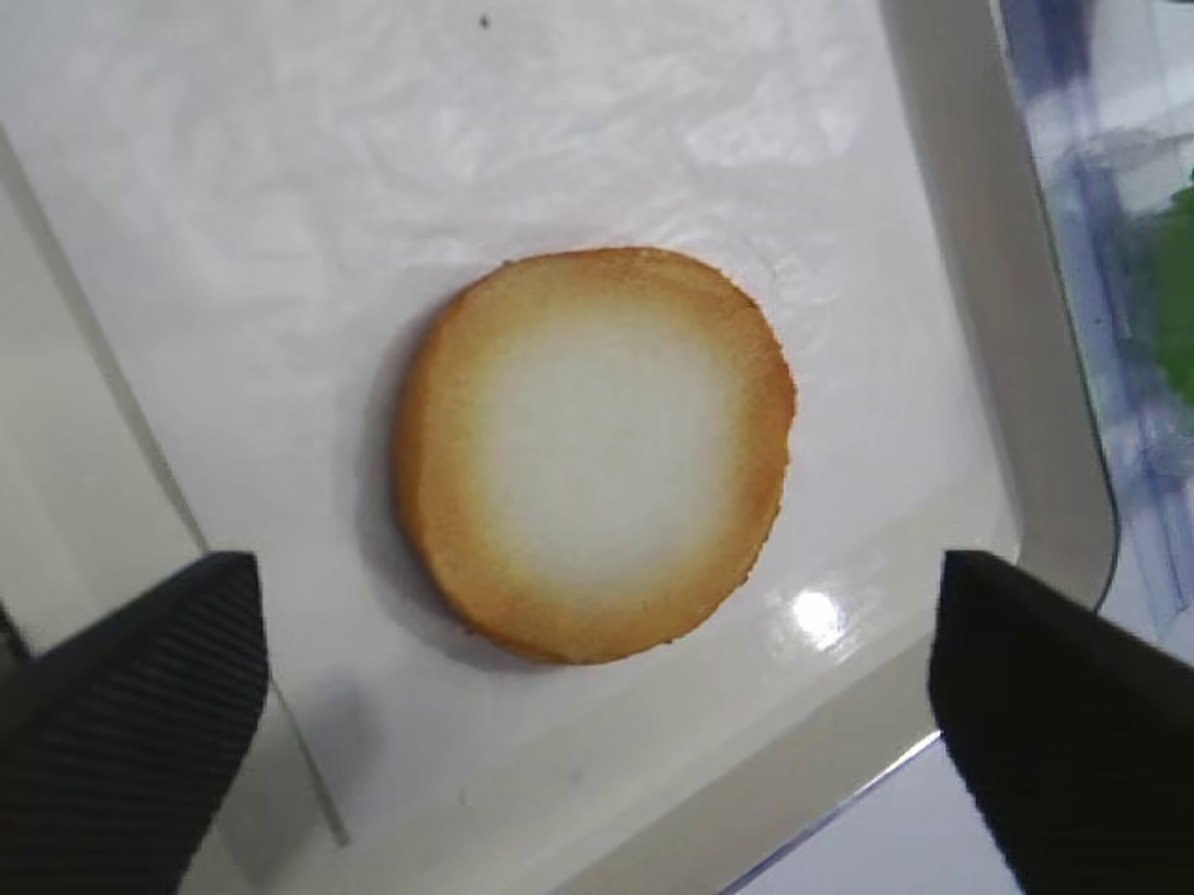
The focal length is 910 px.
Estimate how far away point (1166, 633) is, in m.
0.317
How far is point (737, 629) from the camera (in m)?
0.247
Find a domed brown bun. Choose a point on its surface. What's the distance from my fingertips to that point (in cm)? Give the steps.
Where the fingertips would meet: at (606, 615), depth ≈ 12.1 cm
Domed brown bun: at (599, 401), depth ≈ 21.5 cm
Ahead = object depth - fingertip depth = 21.5 - 12.1 = 9.4 cm
Right of the fingertips ≈ -0.1 cm
Down from the fingertips ≈ -2.9 cm
Total distance = sqrt(ahead^2 + right^2 + down^2) = sqrt(9.4^2 + (-0.1)^2 + (-2.9)^2) = 9.8 cm
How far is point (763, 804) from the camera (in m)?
0.239
